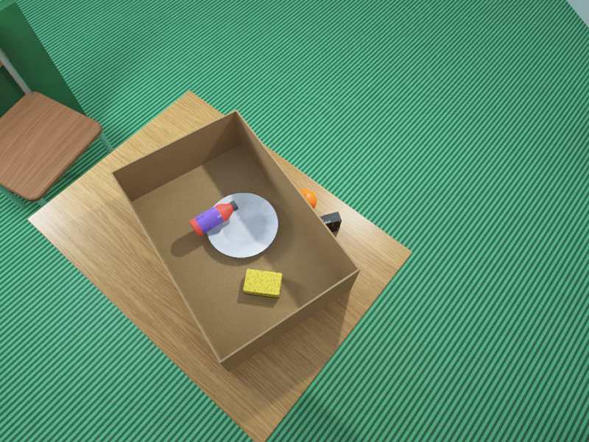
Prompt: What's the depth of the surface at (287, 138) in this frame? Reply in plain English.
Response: The camera is separated from the surface at (287, 138) by 2.44 meters.

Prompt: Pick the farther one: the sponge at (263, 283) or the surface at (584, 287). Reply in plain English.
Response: Given the sponge at (263, 283) and the surface at (584, 287), the farther one from the lens is the surface at (584, 287).

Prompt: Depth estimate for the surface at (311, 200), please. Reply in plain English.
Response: The surface at (311, 200) sits 1.28 meters from the camera.

